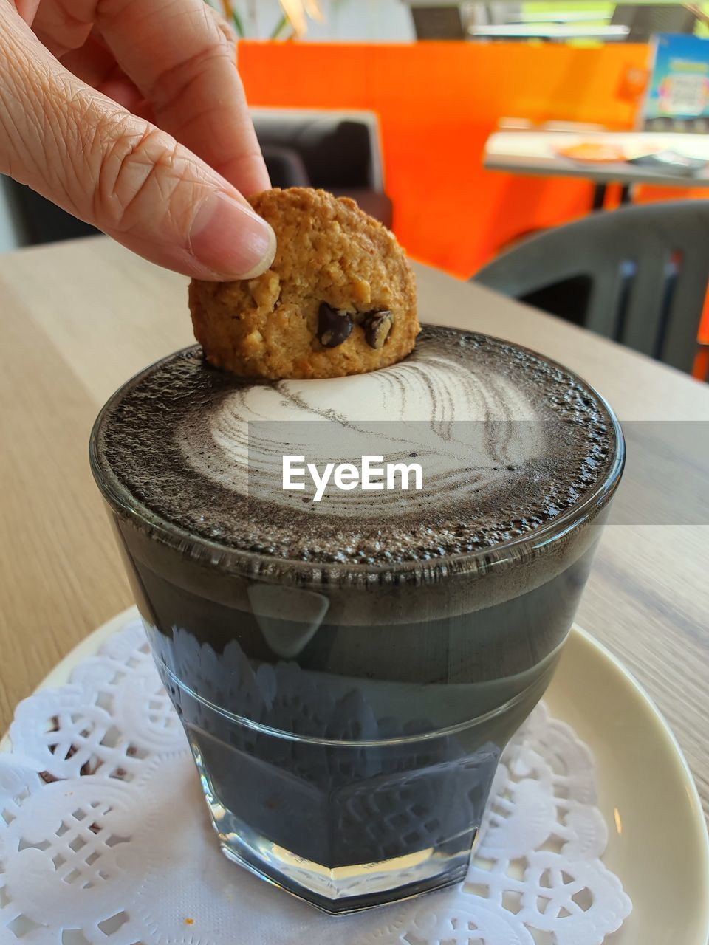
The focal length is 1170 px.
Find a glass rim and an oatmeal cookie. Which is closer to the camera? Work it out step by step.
Glass rim: pixel (354, 571), depth ≈ 17.2 cm
Oatmeal cookie: pixel (312, 295), depth ≈ 22.9 cm
Depths: 17.2 < 22.9
Closer to the camera: glass rim
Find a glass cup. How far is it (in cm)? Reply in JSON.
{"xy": [351, 690], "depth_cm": 18.9}
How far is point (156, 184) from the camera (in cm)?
22.6
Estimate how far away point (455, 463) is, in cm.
19.7
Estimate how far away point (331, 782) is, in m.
0.211
